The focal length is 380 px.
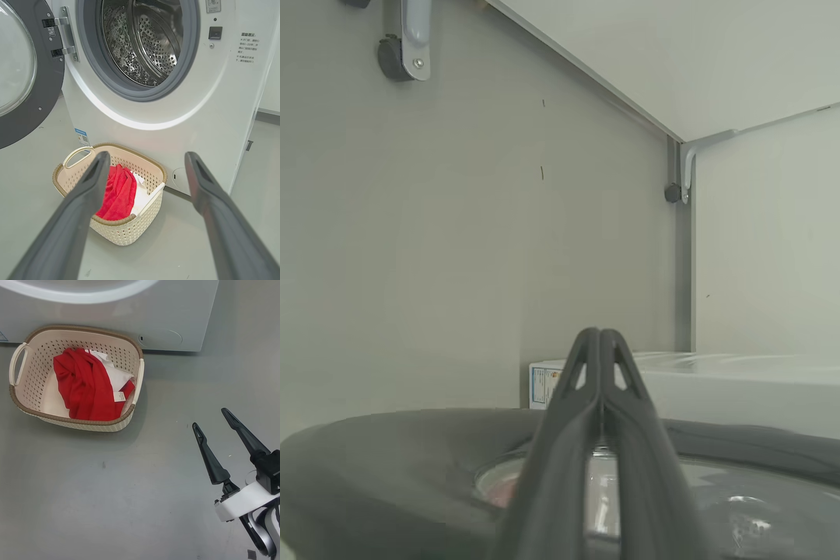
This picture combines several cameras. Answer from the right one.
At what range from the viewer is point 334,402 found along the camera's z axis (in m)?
0.455

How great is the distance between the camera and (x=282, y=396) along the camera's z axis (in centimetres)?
42.1

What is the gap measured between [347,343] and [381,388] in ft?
0.226

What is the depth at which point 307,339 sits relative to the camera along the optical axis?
1.448 feet

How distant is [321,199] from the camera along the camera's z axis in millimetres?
460

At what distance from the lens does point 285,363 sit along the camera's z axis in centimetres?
42.6

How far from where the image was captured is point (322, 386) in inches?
17.63

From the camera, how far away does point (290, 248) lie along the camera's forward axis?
0.439m

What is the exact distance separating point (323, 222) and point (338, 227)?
0.015m

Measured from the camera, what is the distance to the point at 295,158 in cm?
44.2

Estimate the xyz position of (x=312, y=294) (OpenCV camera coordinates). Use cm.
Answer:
(-27.5, 1.7, 45.0)

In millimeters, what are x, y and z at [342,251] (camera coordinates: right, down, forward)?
(-254, -33, 471)

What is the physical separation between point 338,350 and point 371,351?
0.037 metres

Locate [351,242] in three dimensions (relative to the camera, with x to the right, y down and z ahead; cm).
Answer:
(-24.2, -4.3, 47.0)

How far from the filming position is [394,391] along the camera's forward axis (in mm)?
494
